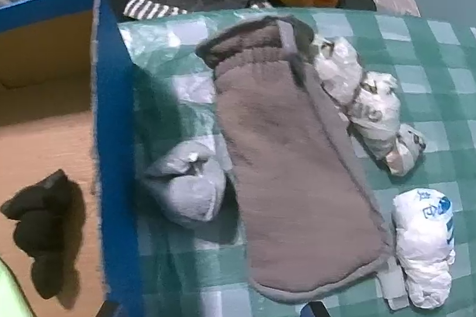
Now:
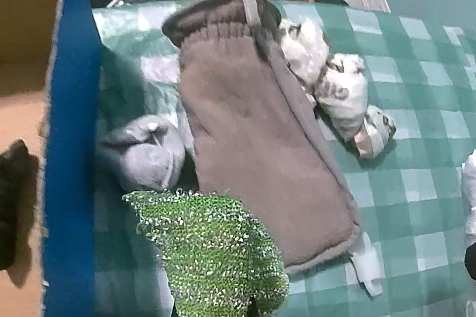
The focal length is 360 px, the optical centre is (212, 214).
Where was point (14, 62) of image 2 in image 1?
[44, 84]
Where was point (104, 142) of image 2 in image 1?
[148, 175]
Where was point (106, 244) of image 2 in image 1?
[151, 267]
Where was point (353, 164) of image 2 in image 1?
[384, 181]
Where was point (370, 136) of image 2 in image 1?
[401, 155]
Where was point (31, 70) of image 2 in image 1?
[62, 92]
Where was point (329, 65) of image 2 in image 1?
[362, 85]
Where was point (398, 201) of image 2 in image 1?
hidden
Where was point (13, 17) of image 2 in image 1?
[40, 44]
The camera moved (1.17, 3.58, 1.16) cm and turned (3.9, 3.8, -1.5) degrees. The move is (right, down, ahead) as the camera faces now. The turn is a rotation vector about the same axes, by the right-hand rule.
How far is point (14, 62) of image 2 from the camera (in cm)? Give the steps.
In image 1: (44, 84)
Lens distortion: too large to triangulate
Depth by eye: about 27.4 cm
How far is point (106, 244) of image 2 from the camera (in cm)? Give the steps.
In image 1: (151, 267)
Lens distortion: small
Corrected for the turn = (151, 267) rotated by (-3.9, -3.8, 1.5) degrees = (123, 291)
Parallax in y = 291 - 244 = 47 px
Pixels from centre = 291 - 214 = 77 px
Depth = (focal length * move down - pixels from centre * move ahead) / parallax = (360 * 3.58 - 77 * 1.16) / 47 = (1288.8 - 89.32) / 47 = 1199.48 / 47 = 25.5 cm
